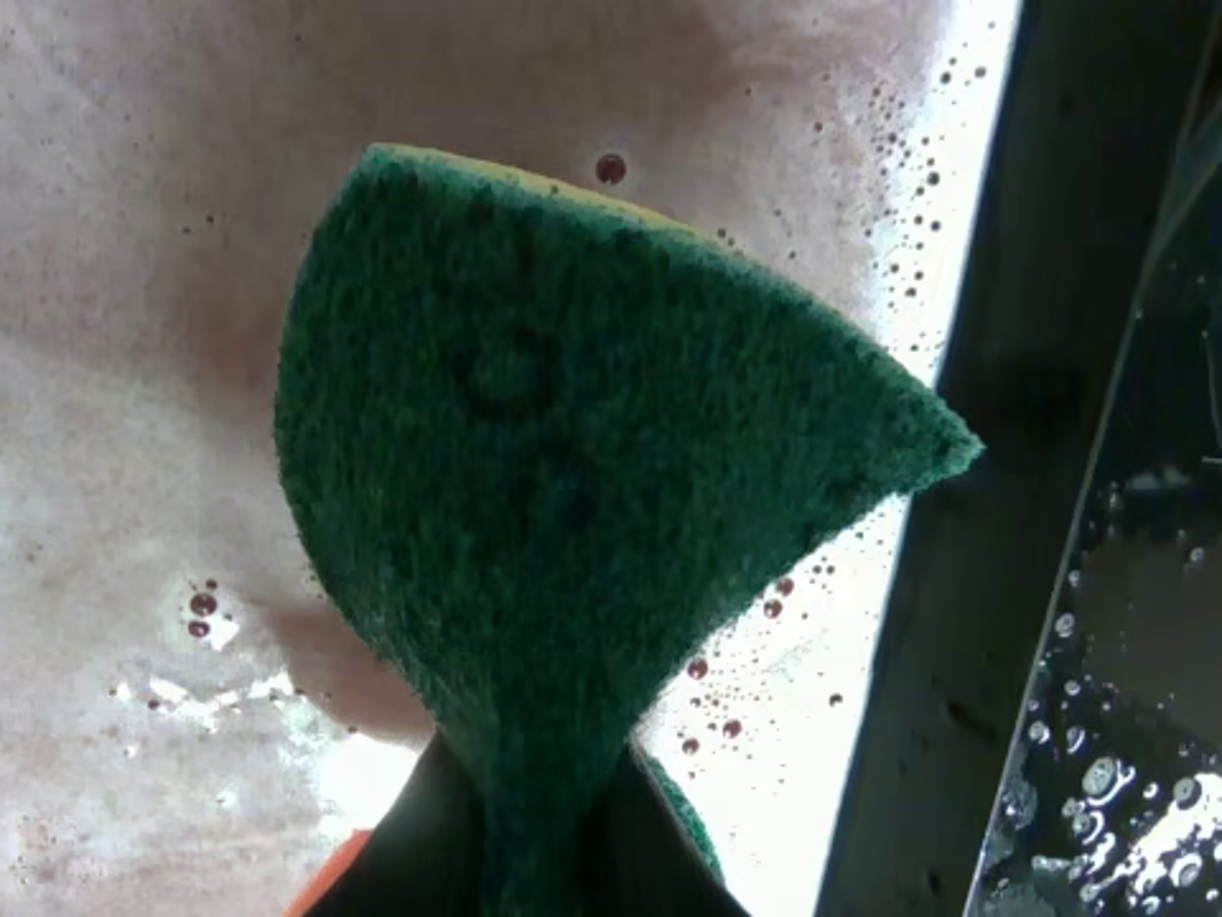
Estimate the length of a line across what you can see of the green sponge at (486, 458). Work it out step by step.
Physical span ≈ 5.3 cm
Edges: (296, 291), (698, 643)
Apparent span = √((698 − 296)² + (643 − 291)²) = 534 px
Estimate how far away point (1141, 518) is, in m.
0.16
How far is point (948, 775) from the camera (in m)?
0.14
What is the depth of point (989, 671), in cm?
13.5
